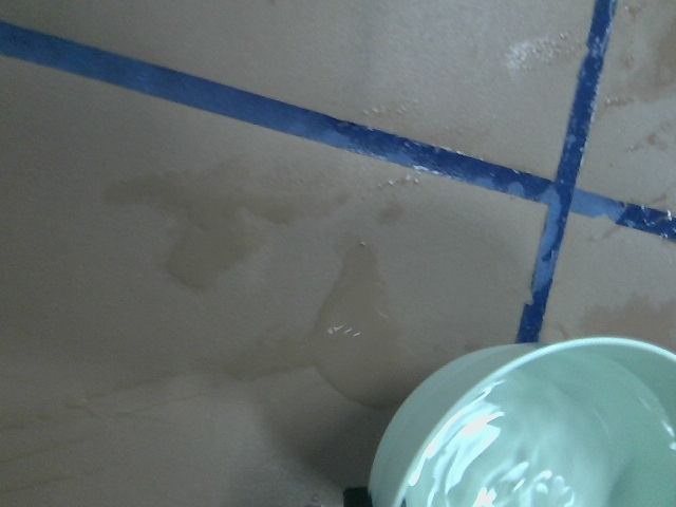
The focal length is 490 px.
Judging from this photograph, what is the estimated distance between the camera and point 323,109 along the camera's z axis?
0.579 feet

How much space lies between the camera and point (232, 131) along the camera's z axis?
0.170m

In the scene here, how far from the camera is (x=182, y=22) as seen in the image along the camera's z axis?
163 mm

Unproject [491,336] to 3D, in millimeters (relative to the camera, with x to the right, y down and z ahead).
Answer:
(62, 32, 200)

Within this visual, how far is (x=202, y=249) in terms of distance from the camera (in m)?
0.170

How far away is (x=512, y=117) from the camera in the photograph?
0.194 meters

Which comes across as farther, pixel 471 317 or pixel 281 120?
pixel 471 317

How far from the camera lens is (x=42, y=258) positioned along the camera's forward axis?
159 mm

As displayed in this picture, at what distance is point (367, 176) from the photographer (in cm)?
18.2

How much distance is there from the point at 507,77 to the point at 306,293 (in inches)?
4.51

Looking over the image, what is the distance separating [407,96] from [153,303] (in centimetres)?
11.8

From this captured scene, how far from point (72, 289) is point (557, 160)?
7.39 inches

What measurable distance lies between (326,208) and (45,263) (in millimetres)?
95

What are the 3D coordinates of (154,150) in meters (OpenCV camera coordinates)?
(-0.061, -0.035, 0.164)

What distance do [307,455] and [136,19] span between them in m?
0.164

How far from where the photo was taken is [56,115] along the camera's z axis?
15.7 cm

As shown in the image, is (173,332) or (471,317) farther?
(471,317)

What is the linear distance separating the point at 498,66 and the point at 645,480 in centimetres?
16.7

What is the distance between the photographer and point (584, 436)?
0.186 metres

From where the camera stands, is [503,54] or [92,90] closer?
[92,90]

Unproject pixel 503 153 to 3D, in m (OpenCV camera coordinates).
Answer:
(0.065, -0.041, 0.194)
